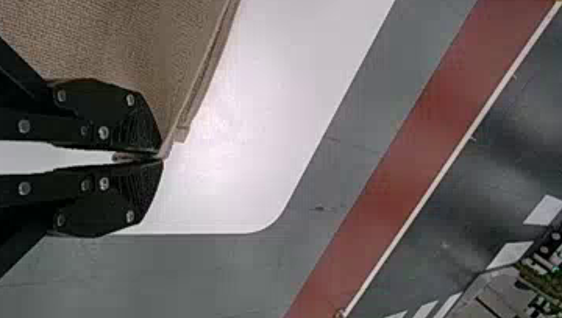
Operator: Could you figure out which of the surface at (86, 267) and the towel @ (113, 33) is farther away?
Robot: surface at (86, 267)
